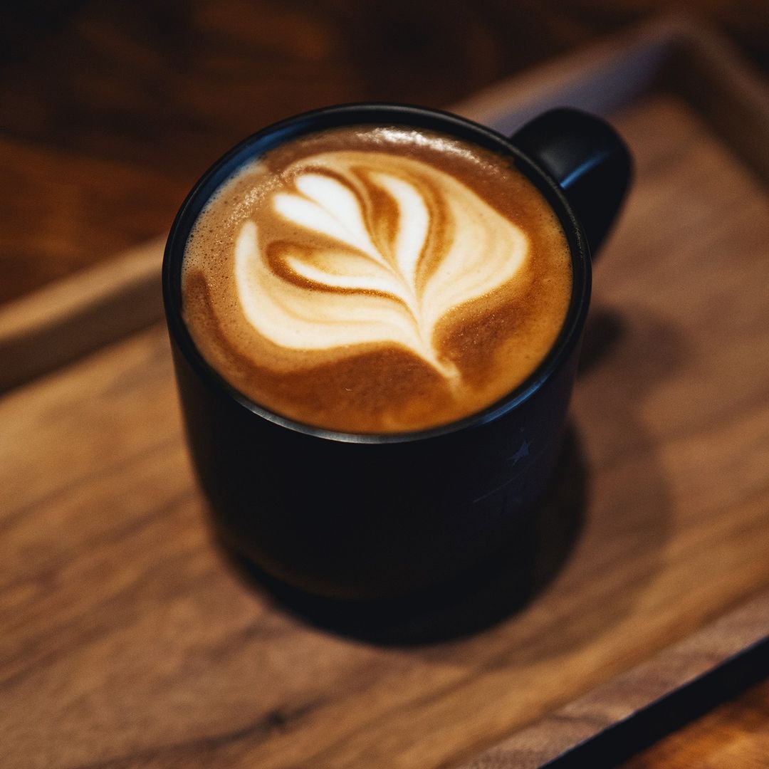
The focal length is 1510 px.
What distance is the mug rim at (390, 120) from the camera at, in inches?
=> Roughly 12.8 inches.
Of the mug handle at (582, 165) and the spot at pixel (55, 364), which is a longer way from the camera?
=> The spot at pixel (55, 364).
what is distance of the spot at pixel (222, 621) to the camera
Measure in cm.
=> Roughly 33.7 centimetres.
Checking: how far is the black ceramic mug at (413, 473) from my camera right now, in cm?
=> Roughly 27.8 centimetres.
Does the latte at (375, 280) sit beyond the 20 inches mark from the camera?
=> No.
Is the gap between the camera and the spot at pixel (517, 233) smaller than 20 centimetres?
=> No.
